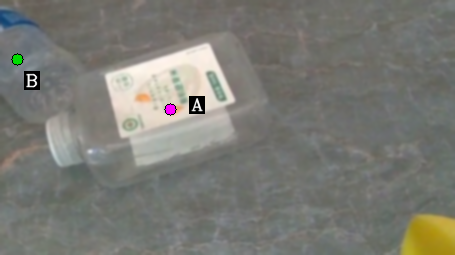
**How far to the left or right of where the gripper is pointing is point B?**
Laterally, point B lies away from the gripper tips by 0.119 meters left.

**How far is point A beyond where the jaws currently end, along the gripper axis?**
In the gripper's forward direction, the gap from the tips to point A measures 0.221 meters.

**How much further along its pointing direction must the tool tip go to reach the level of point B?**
Along where the gripper points, the separation between its tips and point B is 0.258 meters.

